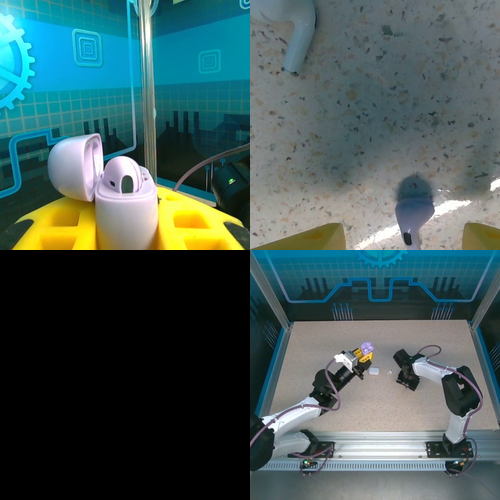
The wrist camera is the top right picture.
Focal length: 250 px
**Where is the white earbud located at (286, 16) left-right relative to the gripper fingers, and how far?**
Left 1.5 in

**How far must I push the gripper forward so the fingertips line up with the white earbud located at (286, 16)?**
0.9 in

